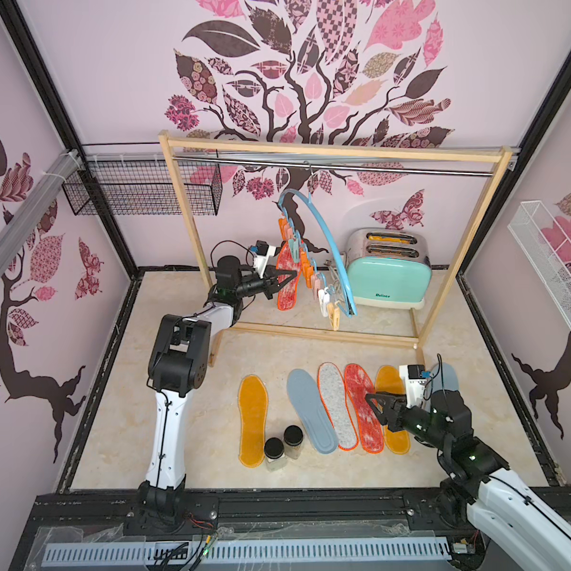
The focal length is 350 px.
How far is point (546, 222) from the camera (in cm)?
86.3
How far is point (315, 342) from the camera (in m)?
1.045
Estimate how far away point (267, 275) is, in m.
0.896
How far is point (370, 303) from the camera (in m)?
1.110
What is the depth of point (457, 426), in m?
0.621
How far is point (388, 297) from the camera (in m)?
1.082
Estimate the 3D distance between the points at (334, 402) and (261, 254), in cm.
43.5
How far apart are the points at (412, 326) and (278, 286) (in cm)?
44.8
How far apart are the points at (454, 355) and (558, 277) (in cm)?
32.7
